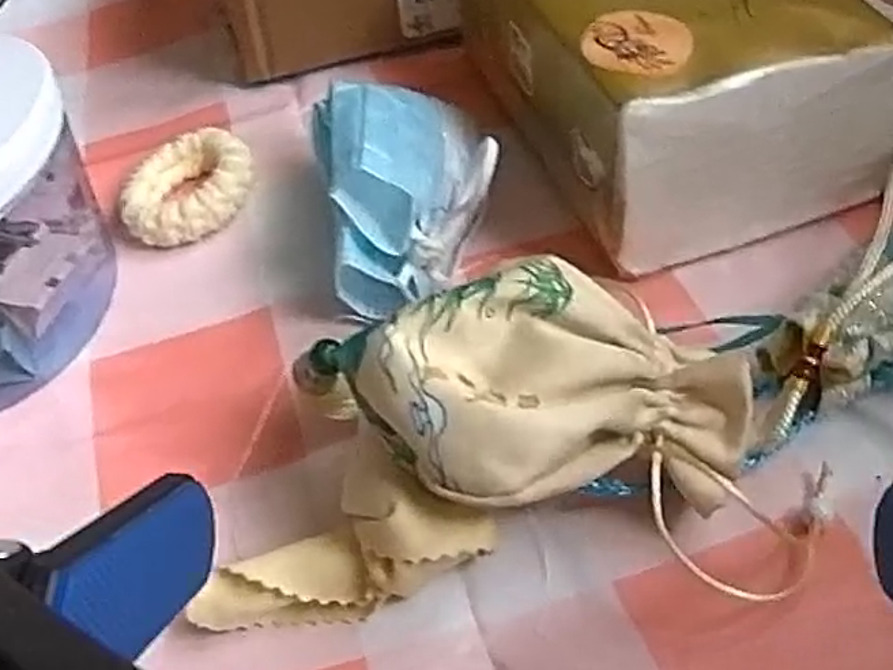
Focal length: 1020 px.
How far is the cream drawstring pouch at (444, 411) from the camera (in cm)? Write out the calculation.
Real size ≈ 5.3 cm
Endpoints: (412, 304), (486, 550)
Size in the image = √((486 - 412)² + (550 - 304)²) = 257 px
Depth = focal length · real size / size in the image = 1020 · 5.3 / 257 = 21.0 cm
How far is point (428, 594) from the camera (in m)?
0.212
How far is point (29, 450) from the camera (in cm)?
24.5
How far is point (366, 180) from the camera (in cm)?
25.6
